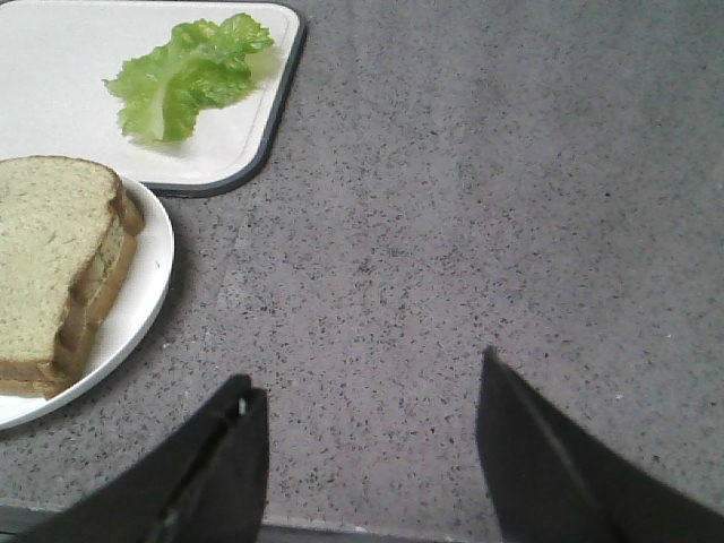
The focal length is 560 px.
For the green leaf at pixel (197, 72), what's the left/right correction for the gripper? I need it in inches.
left 5.1 in

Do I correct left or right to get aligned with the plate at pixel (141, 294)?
left

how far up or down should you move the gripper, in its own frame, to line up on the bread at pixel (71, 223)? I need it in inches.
down 0.8 in

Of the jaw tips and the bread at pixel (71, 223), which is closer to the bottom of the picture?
the jaw tips

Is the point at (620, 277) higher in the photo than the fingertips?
yes

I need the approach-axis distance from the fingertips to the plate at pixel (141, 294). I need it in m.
0.195 m

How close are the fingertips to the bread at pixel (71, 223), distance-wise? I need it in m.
0.260 m

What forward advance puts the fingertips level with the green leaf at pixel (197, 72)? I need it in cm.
35.3 cm

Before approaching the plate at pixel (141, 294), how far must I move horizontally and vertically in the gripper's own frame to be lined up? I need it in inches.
left 5.1 in, down 2.4 in

